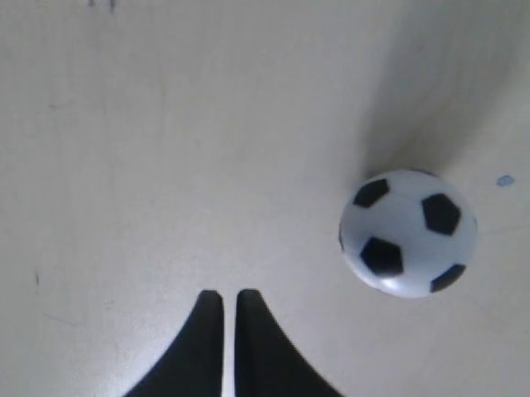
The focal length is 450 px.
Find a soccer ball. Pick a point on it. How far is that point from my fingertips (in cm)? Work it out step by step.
Where the fingertips would meet: at (231, 323), depth ≈ 12.0 cm
Soccer ball: at (407, 226), depth ≈ 11.3 cm
Forward = object depth − fingertip depth = 11.3 − 12.0 = -0.7 cm
Right of the fingertips ≈ 4.4 cm
Down from the fingertips ≈ -2.6 cm
Straight-line distance = √(forward² + right² + down²) = √((-0.7)² + 4.4² + (-2.6)²) = 5.2 cm
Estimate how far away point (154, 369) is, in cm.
7.9
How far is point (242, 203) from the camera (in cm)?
14.9
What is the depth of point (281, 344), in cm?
8.9
